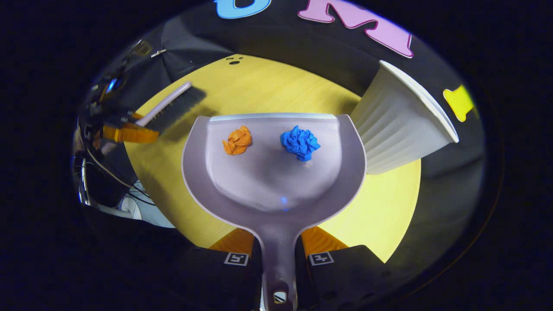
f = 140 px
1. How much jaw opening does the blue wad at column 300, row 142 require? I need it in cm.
4.3 centimeters.
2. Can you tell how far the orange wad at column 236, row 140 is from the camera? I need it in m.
0.165 meters.
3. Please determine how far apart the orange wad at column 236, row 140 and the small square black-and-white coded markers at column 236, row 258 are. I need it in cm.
14.3 centimeters.
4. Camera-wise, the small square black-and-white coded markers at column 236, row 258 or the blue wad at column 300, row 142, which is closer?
The small square black-and-white coded markers.
